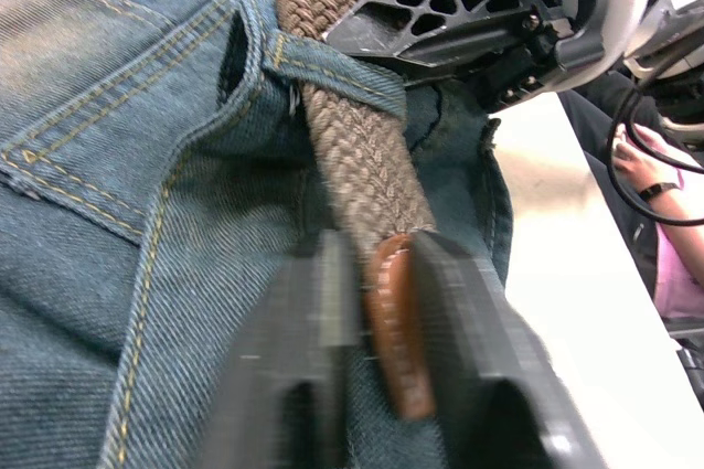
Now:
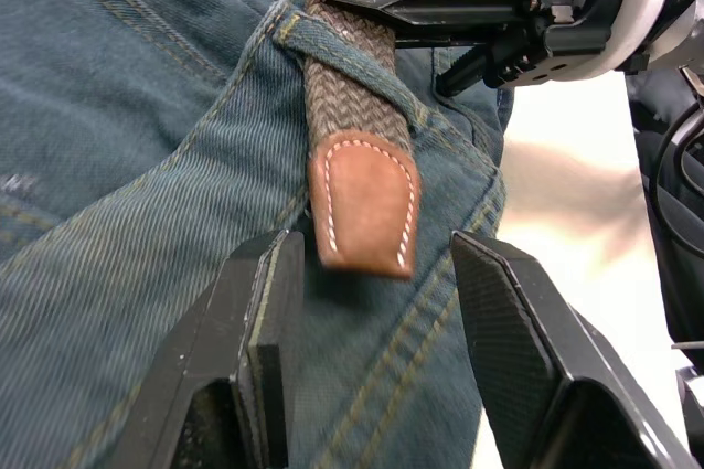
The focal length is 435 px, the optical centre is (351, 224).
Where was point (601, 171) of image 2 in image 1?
[593, 273]
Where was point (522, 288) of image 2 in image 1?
on the gripper
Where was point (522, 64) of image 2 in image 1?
moved
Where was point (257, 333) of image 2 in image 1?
on the gripper
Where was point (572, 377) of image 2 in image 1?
on the gripper
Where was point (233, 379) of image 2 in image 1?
on the gripper
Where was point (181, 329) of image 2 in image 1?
on the gripper
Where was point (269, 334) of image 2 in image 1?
on the gripper
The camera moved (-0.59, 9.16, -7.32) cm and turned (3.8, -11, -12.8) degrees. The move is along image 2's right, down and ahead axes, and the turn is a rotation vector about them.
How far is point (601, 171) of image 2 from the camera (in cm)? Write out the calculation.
Same point in image 1: (593, 273)
Lens distortion: small
Corrected for the turn = (593, 273) rotated by (-3.8, 11, 12.8) degrees = (697, 382)
Shift in y = 382 - 171 = 211 px
Pixels from centre = 382 - 224 = 158 px
Depth = (focal length * move down - pixels from centre * move ahead) / shift = (435 * 9.16 - 158 * (-7.32)) / 211 = (3984.6 - (-1156.56)) / 211 = 5141.16 / 211 = 24.4 cm
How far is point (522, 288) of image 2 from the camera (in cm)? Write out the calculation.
Same point in image 1: it moves with the camera, so can't triangulate
Depth by eye ≈ 7.0 cm
